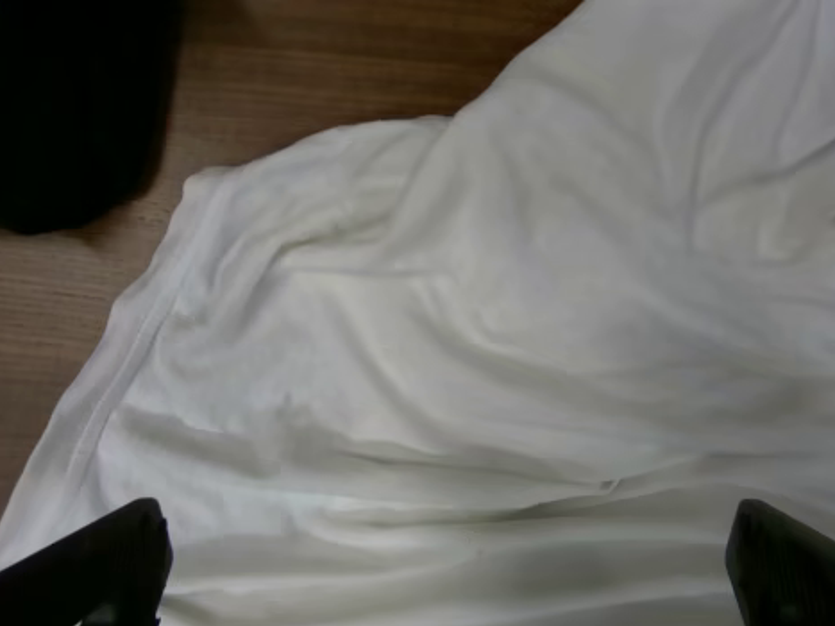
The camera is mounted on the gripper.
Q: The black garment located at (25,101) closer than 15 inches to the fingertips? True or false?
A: True.
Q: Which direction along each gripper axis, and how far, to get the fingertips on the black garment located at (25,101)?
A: 5.5 inches left, 2.2 inches up, 5.2 inches forward.
